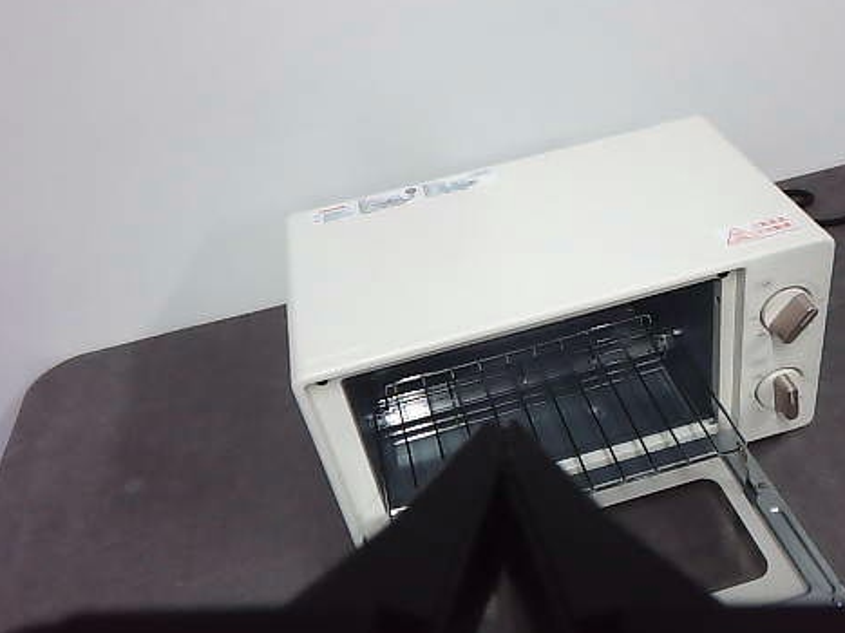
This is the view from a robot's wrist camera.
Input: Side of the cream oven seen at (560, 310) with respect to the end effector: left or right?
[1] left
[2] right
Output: 2
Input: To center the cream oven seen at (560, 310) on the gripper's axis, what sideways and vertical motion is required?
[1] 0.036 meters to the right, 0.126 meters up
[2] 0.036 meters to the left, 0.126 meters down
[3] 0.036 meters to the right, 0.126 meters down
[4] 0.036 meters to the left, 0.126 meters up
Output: 3
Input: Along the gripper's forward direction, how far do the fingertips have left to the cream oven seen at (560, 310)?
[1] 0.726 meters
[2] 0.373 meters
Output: 2
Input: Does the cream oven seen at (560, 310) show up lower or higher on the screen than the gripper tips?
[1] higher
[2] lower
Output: 1
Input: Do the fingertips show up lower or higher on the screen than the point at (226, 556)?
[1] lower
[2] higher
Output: 2
